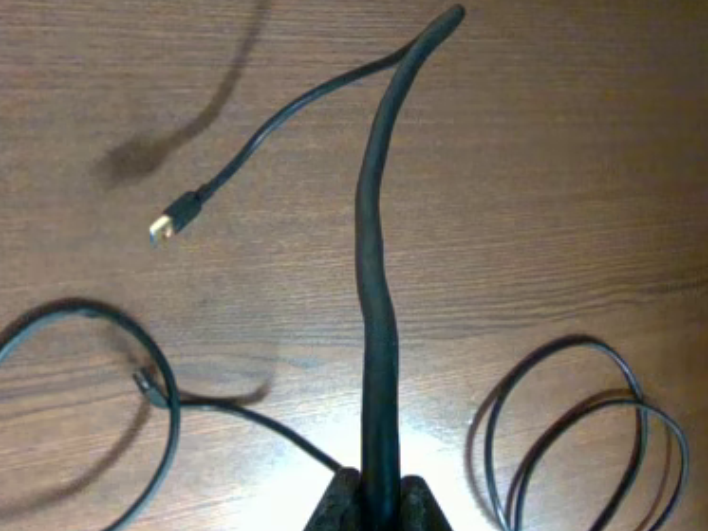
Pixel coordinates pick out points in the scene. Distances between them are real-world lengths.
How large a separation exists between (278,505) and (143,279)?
0.163 m

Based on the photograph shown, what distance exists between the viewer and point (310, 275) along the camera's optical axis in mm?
387

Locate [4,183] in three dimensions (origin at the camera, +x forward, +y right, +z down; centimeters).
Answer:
(32.9, -18.0, -4.3)

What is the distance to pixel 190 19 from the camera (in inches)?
14.08

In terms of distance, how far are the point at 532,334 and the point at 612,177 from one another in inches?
5.42

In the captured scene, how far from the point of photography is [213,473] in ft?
1.218

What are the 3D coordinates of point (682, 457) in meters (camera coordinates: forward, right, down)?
(0.500, 0.279, 0.163)

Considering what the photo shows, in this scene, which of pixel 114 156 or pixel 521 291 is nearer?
pixel 114 156

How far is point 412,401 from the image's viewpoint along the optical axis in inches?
16.31

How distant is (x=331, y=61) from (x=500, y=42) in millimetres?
125

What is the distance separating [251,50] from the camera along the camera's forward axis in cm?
36.9

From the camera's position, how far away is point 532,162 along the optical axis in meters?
0.439

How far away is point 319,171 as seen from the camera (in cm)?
38.6

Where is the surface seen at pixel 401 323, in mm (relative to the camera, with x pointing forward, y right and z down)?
(409, 32, 39)

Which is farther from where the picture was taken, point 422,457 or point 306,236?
point 422,457

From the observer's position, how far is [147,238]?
1.162ft

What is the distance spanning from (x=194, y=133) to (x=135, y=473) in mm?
198

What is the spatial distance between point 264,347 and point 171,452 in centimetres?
8.0

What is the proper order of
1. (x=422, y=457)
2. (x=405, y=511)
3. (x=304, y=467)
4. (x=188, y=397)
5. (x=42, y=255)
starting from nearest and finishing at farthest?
(x=405, y=511)
(x=42, y=255)
(x=188, y=397)
(x=304, y=467)
(x=422, y=457)

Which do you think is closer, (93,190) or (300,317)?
(93,190)

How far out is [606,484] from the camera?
477 mm

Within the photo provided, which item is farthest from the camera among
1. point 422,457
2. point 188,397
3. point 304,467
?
point 422,457

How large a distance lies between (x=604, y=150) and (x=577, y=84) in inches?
2.12
